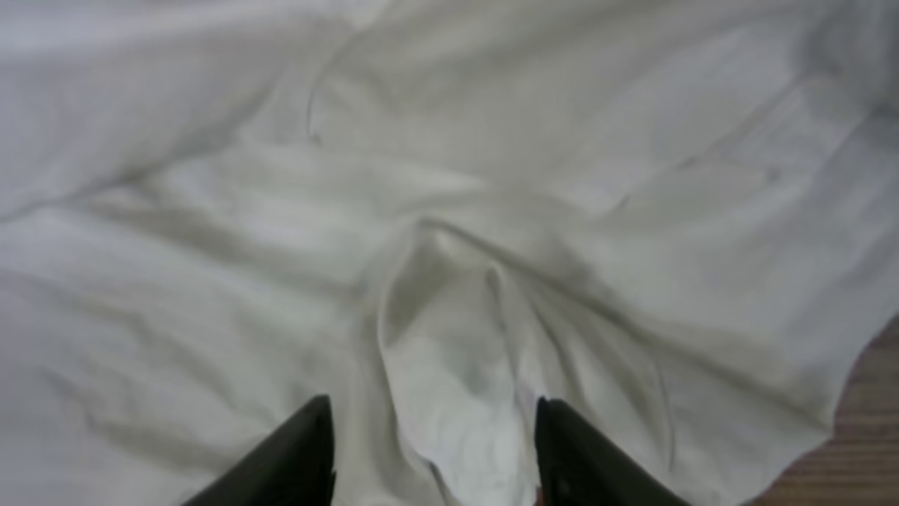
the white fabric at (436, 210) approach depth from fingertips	0.078 meters
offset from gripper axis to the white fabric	Left by 0.004 meters, then up by 0.018 meters
